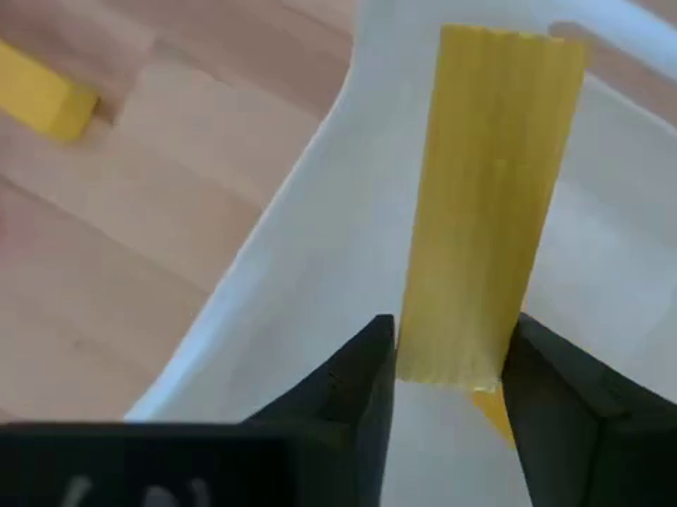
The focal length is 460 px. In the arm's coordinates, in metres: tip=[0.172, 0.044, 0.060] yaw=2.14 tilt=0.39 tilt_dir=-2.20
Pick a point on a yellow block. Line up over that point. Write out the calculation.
Yellow block: pixel (43, 99)
Spot straight below the gripper: (445, 332)
Gap right in the image: about -0.170 m
Gap up in the image: about 0.083 m
Image right, in the arm's axes = (cos(yaw), sin(yaw)) = (cos(2.14), sin(2.14)) = (-0.539, 0.842)
Image up, in the arm's axes = (-sin(yaw), cos(yaw)) = (-0.842, -0.539)
Move = gap right * image right + gap up * image up = -0.170 * (-0.539, 0.842) + 0.083 * (-0.842, -0.539) = (0.022, -0.188) m
New position = tip + move = (0.172, 0.044) + (0.022, -0.188) = (0.194, -0.144) m
Distance to move = sqrt(0.022^2 + (-0.188)^2) = 0.189 m
Lined up to begin with (within 0.02 m)? 0.189 >= 0.02, so no
